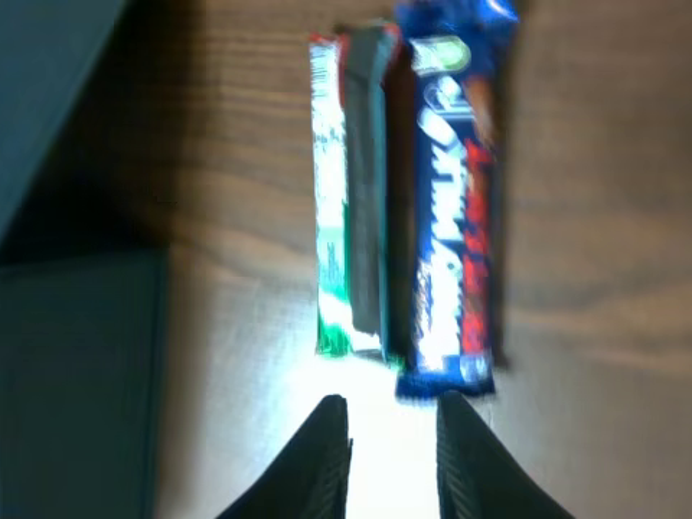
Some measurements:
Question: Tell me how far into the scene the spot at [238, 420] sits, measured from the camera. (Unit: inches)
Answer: Approx. 9.4 in

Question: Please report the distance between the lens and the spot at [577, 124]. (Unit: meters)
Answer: Approx. 0.156 m

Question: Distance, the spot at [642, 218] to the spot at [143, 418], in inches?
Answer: Approx. 9.8 in

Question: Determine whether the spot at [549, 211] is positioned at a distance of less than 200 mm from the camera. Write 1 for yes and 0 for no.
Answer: 1

